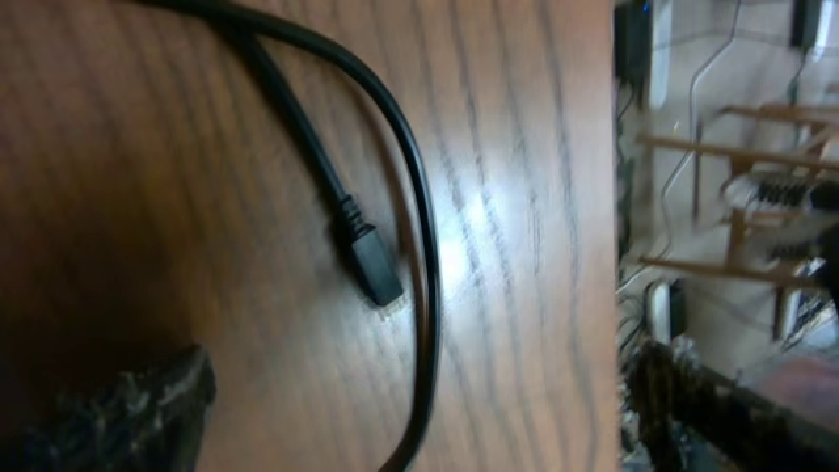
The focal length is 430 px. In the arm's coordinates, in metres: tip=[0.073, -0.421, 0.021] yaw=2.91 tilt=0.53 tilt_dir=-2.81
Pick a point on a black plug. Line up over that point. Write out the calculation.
Black plug: pixel (371, 262)
Going straight down, the gripper lands at: (369, 342)
Offset right in the image ~ -0.001 m
Offset up in the image ~ 0.025 m
Image right, in the arm's axes = (cos(yaw), sin(yaw)) = (cos(2.91), sin(2.91)) = (-0.973, 0.230)
Image up, in the arm's axes = (-sin(yaw), cos(yaw)) = (-0.230, -0.973)
Move = offset right * image right + offset up * image up = -0.001 * (-0.973, 0.230) + 0.025 * (-0.230, -0.973) = (-0.005, -0.025) m
Target = tip + move = (0.073, -0.421) + (-0.005, -0.025) = (0.068, -0.446) m
Length of the move = sqrt((-0.005)**2 + (-0.025)**2) = 0.025 m
Lined up already (within 0.02 m)? 0.025 >= 0.02, so no
